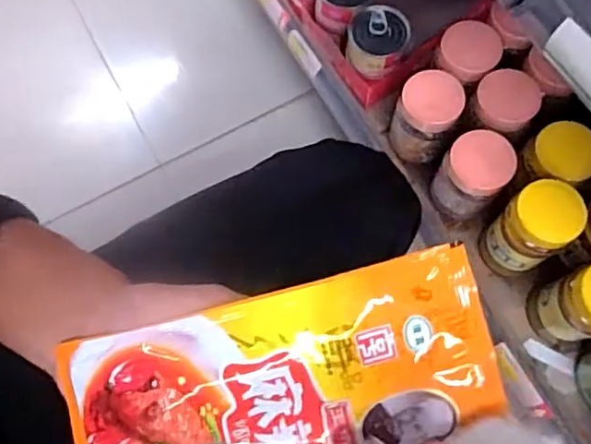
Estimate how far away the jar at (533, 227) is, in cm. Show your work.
Endpoints: (484, 262), (579, 192)
Actual size ≈ 12.7 cm
Size in the image = √((579 − 484)² + (262 − 192)²) = 118 px
Focal length ≈ 590 px
Distance = focal length × actual size / size in the image = 590 × 12.7 / 118 = 63.5 cm
